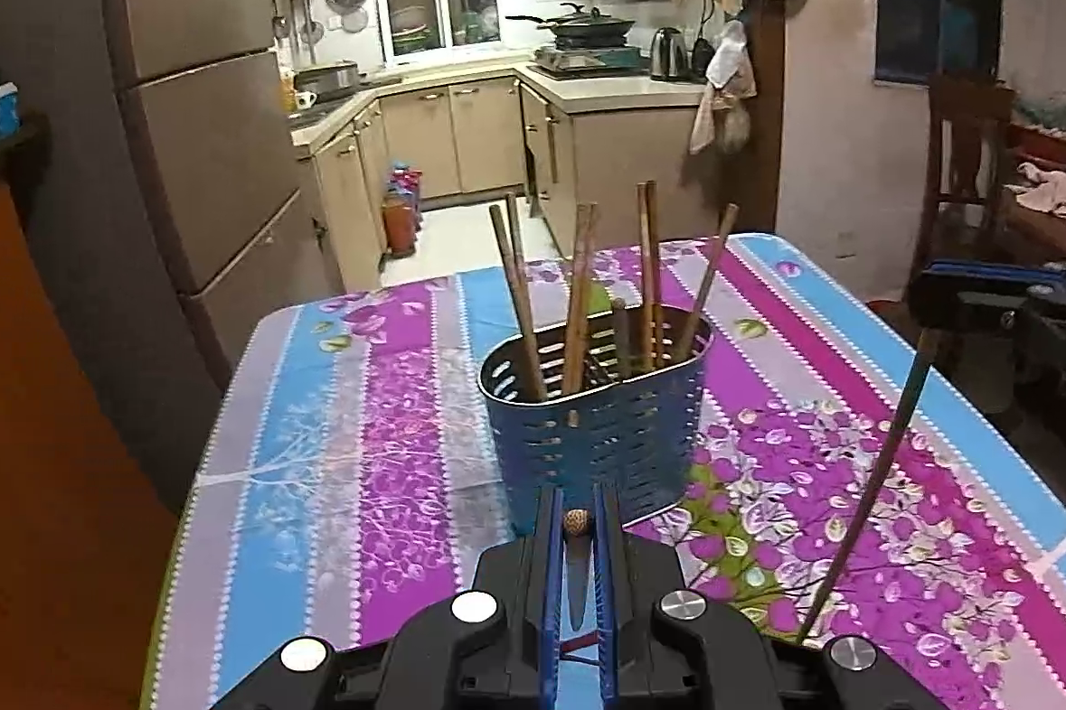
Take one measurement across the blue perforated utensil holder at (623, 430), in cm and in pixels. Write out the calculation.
Physical size ≈ 13.4 cm
Opposite edges: (494, 434), (700, 404)
Apparent size = √((700 - 494)² + (434 - 404)²) = 208 px
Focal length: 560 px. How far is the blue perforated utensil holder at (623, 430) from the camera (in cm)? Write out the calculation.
Depth = focal length × physical size / apparent size = 560 × 13.4 / 208 = 36.1 cm
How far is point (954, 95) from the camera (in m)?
1.463
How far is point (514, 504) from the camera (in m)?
0.376
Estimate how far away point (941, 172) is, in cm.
160.1
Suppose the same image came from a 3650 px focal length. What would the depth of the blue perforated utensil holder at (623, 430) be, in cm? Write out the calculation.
Depth = focal length × physical size / apparent size = 3650 × 13.4 / 208 = 235.1 cm
